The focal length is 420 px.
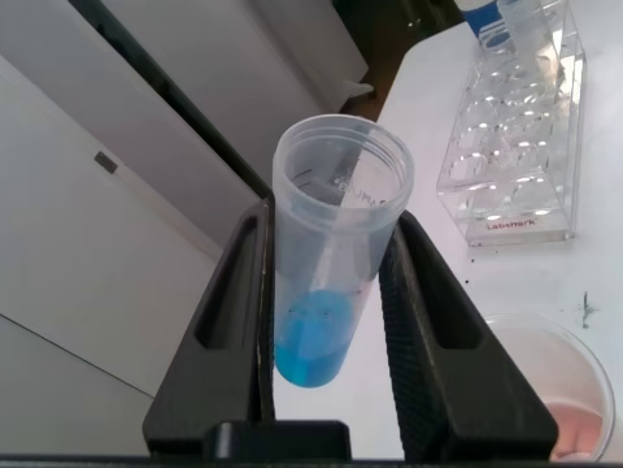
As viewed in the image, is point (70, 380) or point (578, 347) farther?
point (70, 380)

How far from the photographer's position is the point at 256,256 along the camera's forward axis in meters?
0.100

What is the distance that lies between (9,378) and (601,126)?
3.520ft

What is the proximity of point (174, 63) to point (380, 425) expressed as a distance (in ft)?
4.475

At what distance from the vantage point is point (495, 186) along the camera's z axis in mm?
317

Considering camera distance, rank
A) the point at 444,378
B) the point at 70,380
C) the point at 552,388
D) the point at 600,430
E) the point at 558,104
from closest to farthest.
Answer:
the point at 444,378 → the point at 600,430 → the point at 552,388 → the point at 558,104 → the point at 70,380

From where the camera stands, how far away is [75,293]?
0.850 meters

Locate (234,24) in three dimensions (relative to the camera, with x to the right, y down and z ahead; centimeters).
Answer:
(-27.9, -75.3, 148.3)

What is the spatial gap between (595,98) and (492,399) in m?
0.433

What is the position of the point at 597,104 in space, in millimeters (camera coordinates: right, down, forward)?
(259, -118, 396)

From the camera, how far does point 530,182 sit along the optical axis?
1.005ft

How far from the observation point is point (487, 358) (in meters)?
0.078

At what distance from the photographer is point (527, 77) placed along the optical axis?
385 mm

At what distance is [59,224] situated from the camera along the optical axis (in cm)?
77.3

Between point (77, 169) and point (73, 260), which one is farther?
point (73, 260)

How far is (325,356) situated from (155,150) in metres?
0.974

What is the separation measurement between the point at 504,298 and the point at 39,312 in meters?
0.898

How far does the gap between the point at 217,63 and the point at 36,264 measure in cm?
97.0

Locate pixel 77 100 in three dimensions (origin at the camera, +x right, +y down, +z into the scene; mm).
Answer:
(-520, -295, 891)

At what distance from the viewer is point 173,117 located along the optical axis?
1.006 meters

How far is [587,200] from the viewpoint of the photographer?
1.121 ft

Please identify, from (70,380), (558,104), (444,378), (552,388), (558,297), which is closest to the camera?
(444,378)

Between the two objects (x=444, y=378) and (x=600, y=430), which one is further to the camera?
(x=600, y=430)
